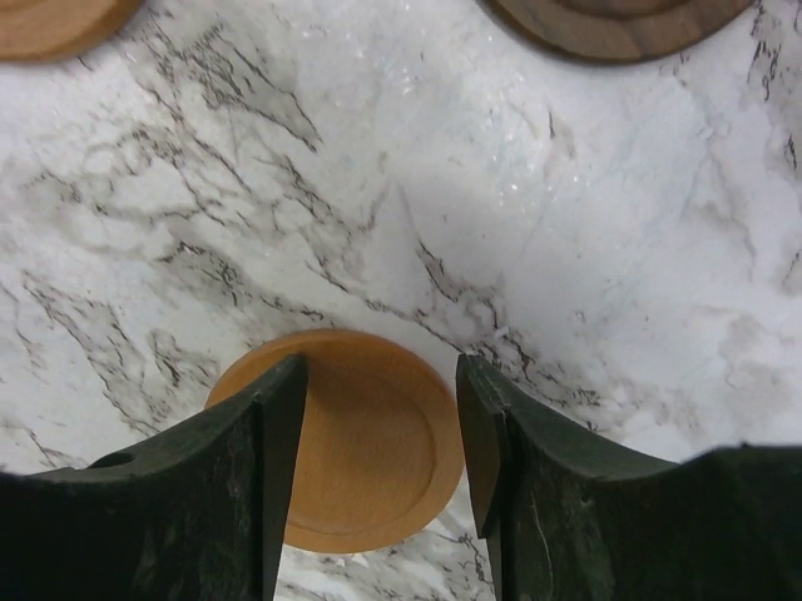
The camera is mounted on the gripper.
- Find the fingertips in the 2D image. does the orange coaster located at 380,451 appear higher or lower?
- lower
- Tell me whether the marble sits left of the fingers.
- yes
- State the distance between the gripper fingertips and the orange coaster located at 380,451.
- 37 millimetres
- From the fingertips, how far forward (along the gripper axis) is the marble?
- 37 millimetres
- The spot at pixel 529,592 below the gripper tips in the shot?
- yes
